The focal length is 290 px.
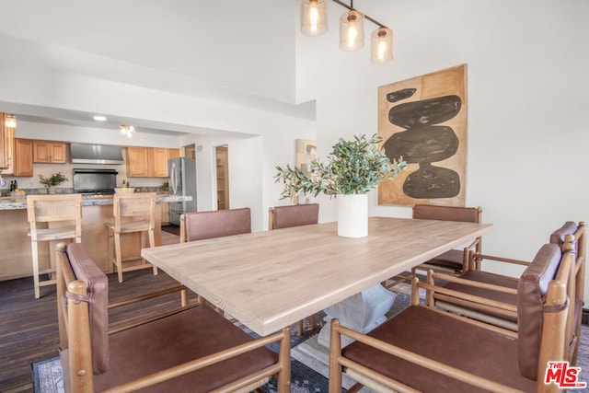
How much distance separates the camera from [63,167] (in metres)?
6.05

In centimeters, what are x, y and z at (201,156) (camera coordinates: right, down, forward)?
(-198, -86, 612)

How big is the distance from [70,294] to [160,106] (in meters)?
3.48

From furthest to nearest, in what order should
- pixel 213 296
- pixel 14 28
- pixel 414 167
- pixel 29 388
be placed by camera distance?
pixel 414 167 → pixel 14 28 → pixel 29 388 → pixel 213 296

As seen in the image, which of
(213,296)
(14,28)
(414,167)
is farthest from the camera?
(414,167)

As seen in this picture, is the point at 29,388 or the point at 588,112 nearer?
the point at 29,388

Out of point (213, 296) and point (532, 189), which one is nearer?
point (213, 296)

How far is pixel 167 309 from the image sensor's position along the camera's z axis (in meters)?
2.33

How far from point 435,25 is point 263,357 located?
325 centimetres

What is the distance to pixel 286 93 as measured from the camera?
399 cm

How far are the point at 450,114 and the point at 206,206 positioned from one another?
4.73 m

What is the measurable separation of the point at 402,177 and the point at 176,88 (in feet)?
9.08

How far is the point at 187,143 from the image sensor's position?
6738 mm

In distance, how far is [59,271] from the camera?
3.02 feet

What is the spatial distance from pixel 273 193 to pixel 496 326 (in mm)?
3939

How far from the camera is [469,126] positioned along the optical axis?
2.65 metres

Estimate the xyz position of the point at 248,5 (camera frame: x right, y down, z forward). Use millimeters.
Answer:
(-514, -2148, 3258)

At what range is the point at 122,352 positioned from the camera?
0.92 m

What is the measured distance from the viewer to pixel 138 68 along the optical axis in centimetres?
271

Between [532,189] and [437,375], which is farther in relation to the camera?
[532,189]

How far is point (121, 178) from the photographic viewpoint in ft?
21.9

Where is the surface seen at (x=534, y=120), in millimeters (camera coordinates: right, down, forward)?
(1927, -614, 2322)

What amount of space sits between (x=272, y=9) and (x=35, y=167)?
5.67 m
